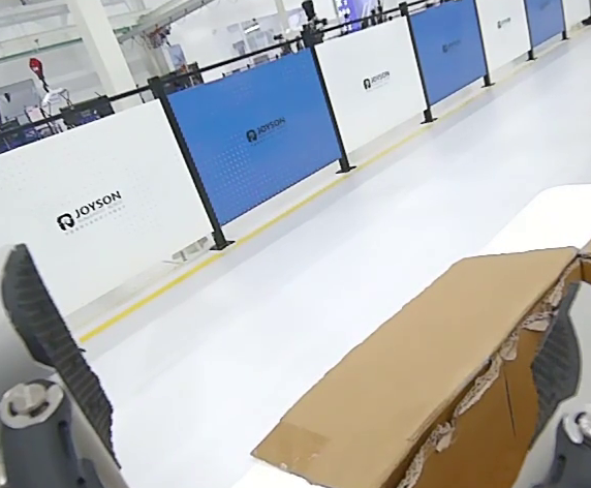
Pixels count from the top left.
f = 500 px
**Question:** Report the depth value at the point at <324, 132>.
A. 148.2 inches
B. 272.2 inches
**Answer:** A.

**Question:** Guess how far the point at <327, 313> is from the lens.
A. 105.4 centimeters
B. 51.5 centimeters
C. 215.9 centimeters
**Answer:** C.

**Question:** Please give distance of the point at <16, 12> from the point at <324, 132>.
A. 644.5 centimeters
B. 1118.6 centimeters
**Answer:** A.

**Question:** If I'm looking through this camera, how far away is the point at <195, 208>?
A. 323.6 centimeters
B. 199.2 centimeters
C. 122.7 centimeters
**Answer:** A.

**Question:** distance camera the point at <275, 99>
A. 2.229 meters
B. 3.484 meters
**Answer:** B.

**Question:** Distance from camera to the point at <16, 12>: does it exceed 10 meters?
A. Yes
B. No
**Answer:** B.

